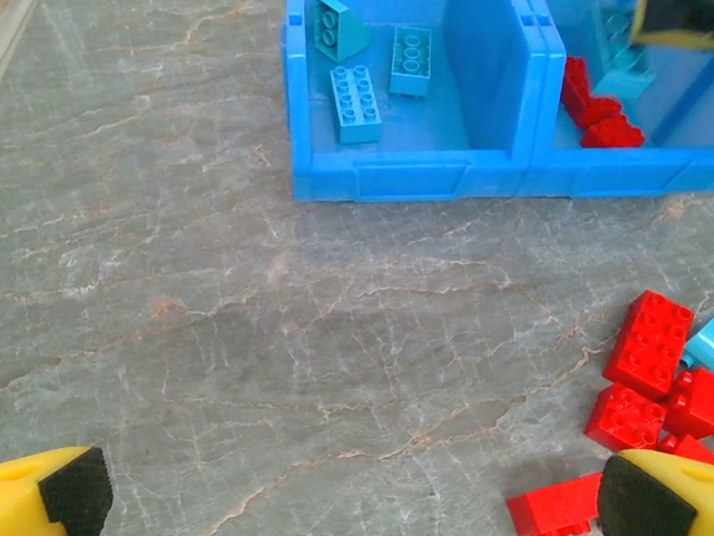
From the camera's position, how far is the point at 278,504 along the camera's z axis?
269 mm

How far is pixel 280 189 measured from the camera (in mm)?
379

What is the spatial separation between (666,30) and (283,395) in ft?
0.989

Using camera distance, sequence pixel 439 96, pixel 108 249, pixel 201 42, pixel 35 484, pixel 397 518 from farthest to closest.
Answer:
pixel 201 42, pixel 439 96, pixel 108 249, pixel 397 518, pixel 35 484

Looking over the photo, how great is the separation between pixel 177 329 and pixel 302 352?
0.080 metres

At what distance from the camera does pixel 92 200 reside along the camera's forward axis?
0.366 metres

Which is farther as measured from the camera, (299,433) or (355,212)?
(355,212)

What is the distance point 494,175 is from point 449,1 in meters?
0.212

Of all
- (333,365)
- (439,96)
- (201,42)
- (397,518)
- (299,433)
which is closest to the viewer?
(397,518)

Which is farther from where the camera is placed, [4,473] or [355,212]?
[355,212]

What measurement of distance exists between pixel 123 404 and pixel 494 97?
1.008 ft

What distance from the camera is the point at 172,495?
0.268 meters

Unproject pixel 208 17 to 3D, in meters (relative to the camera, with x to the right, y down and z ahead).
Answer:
(-0.139, -0.235, 0.480)

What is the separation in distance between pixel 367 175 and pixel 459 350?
0.126 m

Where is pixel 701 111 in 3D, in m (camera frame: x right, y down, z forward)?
(0.245, -0.111, 0.366)

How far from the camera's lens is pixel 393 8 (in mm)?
463

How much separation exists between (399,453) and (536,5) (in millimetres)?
284

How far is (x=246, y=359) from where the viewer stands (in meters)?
0.310

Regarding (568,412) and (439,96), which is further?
(439,96)

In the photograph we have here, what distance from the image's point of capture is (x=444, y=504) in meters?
0.274

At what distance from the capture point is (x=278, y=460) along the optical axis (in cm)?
28.1

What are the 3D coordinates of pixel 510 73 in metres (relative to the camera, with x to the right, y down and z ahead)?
(0.096, -0.122, 0.324)

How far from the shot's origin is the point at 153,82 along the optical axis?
43.1 cm
